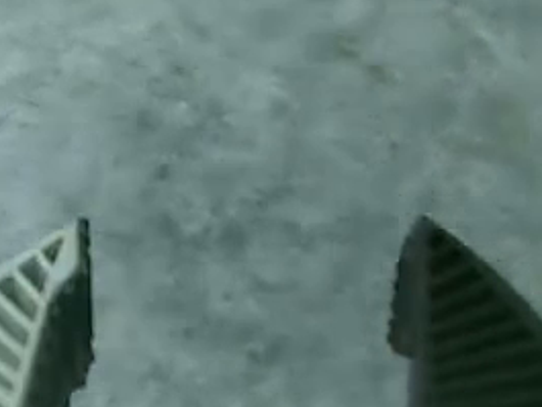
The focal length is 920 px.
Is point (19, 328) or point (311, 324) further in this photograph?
point (311, 324)

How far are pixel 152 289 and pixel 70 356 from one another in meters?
0.042

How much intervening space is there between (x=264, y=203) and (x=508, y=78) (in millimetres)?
48

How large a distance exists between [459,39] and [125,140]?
0.197 feet

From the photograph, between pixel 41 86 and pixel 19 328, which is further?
pixel 41 86

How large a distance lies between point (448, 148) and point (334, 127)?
20mm

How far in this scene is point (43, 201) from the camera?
153 millimetres

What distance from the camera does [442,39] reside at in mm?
162

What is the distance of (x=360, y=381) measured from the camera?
0.167 m

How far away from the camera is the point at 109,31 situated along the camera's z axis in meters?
0.151

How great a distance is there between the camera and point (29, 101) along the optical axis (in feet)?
0.494

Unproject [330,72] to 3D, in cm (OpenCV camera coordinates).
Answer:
(1.0, -2.2, 15.9)

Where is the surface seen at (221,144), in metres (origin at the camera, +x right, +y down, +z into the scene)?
(-0.008, -0.010, 0.157)

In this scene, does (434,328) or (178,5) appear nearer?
(434,328)

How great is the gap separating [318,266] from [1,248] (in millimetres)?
54

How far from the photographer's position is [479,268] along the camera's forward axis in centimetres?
12.3

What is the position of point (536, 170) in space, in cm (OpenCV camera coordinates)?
(4.6, -0.6, 16.8)

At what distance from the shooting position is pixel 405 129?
0.533ft

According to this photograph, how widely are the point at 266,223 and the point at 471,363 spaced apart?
0.061m

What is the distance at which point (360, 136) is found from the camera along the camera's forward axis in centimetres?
16.1

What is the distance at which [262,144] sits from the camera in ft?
0.519
